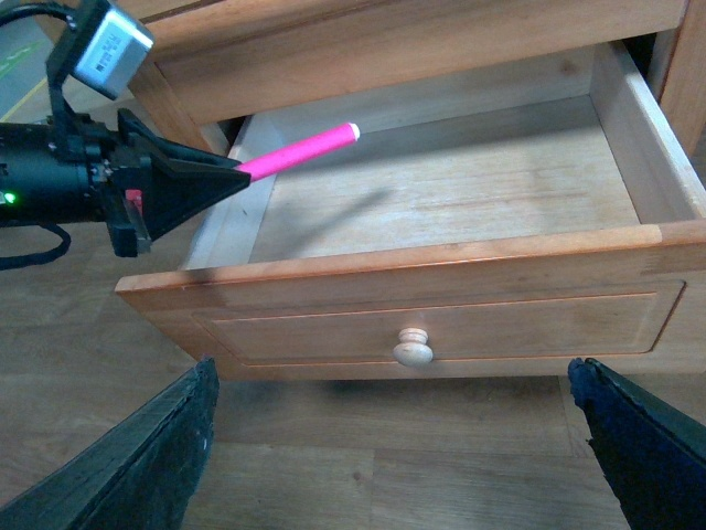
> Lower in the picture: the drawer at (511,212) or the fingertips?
The fingertips
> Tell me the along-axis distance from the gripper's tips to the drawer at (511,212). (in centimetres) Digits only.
26.3
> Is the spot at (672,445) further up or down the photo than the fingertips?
Down
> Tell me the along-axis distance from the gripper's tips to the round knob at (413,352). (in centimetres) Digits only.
13.1
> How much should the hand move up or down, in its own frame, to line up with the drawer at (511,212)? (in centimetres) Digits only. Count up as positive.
-7.1
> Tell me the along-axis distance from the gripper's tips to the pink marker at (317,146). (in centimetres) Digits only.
25.0
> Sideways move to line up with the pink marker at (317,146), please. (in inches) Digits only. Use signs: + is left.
1.4
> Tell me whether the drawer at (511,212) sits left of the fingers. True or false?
False
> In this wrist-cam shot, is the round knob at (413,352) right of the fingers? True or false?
True
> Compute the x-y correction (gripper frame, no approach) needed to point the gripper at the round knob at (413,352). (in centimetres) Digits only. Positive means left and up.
(-2.8, -10.7)
